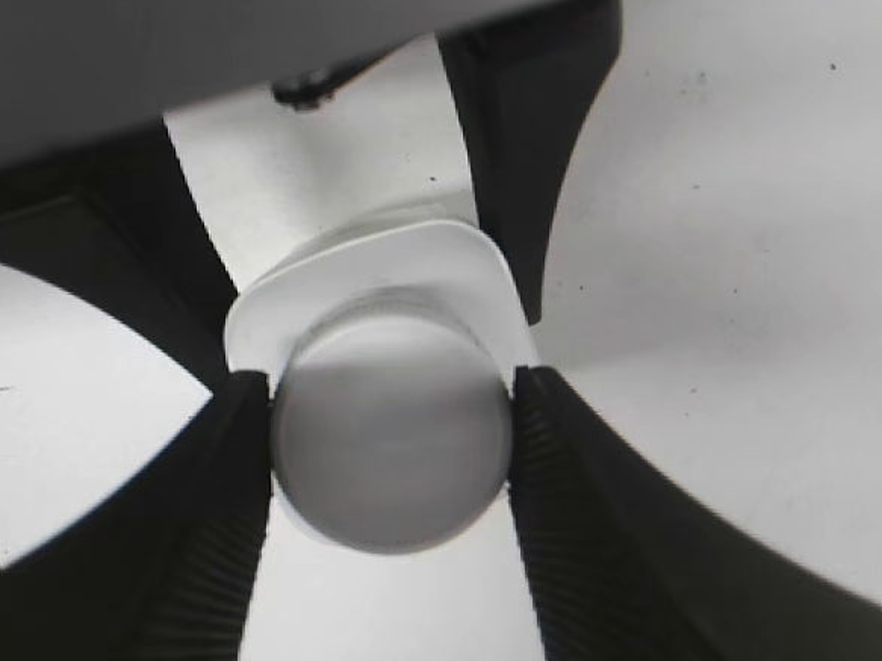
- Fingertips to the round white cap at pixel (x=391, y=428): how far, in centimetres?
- 0.3 centimetres.
